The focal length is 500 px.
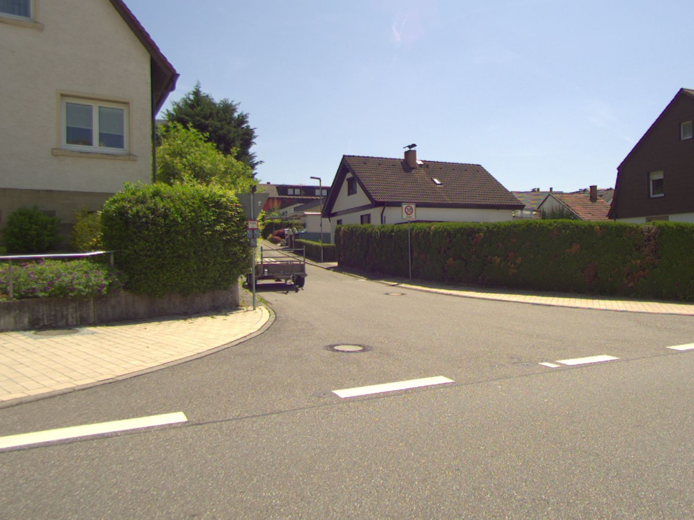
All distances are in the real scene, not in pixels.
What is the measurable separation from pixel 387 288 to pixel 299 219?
35.8 meters

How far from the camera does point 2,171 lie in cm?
1139

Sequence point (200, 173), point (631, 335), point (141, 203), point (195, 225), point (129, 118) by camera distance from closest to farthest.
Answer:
1. point (631, 335)
2. point (141, 203)
3. point (195, 225)
4. point (129, 118)
5. point (200, 173)

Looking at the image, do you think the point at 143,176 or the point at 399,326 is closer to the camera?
the point at 399,326

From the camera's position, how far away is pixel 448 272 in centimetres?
1871

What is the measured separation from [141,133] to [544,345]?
10.6 metres

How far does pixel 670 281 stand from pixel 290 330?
12814 mm

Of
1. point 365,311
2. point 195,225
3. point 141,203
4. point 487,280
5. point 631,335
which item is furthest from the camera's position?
point 487,280

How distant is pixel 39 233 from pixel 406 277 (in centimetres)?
1326

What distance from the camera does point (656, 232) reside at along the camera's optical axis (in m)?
15.5

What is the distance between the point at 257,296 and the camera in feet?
46.0

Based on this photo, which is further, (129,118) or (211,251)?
(129,118)

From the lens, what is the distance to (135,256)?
9816mm

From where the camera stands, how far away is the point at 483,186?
37.9 meters

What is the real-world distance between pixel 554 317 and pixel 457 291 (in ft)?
17.7

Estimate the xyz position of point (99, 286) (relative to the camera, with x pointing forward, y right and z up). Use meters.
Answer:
(9.15, -4.46, -0.46)

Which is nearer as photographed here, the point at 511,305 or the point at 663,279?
the point at 511,305

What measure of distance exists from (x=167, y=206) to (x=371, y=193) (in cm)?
2338

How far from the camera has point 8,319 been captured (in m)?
8.25

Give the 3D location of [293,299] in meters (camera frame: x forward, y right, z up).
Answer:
(13.66, -1.46, -1.03)

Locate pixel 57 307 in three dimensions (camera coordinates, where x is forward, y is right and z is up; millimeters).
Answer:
(8792, -5006, -785)

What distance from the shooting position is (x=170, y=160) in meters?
14.0

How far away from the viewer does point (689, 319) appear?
10.9 metres
